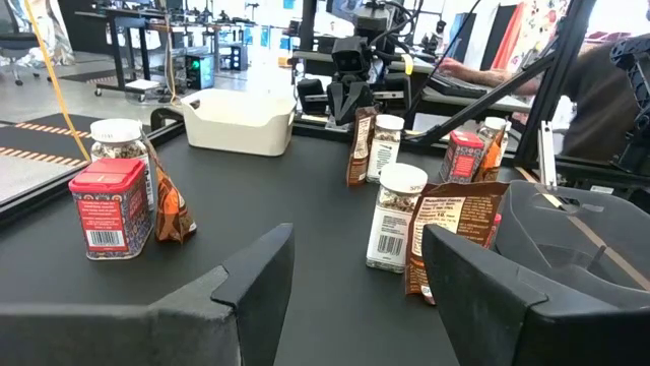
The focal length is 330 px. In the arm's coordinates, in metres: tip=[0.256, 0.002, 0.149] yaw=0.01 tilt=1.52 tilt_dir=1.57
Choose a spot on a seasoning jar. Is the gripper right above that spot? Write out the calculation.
Seasoning jar: at (394, 220)
Spot straight below the gripper: below the picture
Offset right in the picture ≈ 0.064 m
Offset up in the picture ≈ 0.187 m
Picture right, in the arm's axes = (cos(yaw), sin(yaw)) = (cos(0.01), sin(0.01)) = (1.000, 0.010)
Picture up, in the arm's axes = (-sin(yaw), cos(yaw)) = (-0.010, 1.000)
Move = offset right · picture right + offset up · picture up = 0.064 · (1.000, 0.010) + 0.187 · (-0.010, 1.000) = (0.062, 0.188) m
New position = tip + move = (0.256, 0.002) + (0.062, 0.188) = (0.318, 0.190) m
Distance to move = √(0.062² + 0.188²) = 0.198 m
Lined up (within 0.02 m)? 0.198 ≥ 0.02, so no
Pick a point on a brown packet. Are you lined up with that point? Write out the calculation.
Brown packet: at (475, 216)
Spot straight below the gripper: below the picture
Offset right in the picture ≈ 0.130 m
Offset up in the picture ≈ 0.166 m
Picture right, in the arm's axes = (cos(yaw), sin(yaw)) = (cos(0.01), sin(0.01)) = (1.000, 0.010)
Picture up, in the arm's axes = (-sin(yaw), cos(yaw)) = (-0.010, 1.000)
Move = offset right · picture right + offset up · picture up = 0.130 · (1.000, 0.010) + 0.166 · (-0.010, 1.000) = (0.128, 0.167) m
New position = tip + move = (0.256, 0.002) + (0.128, 0.167) = (0.384, 0.169) m
Distance to move = √(0.128² + 0.167²) = 0.210 m
Lined up (within 0.02 m)? 0.210 ≥ 0.02, so no
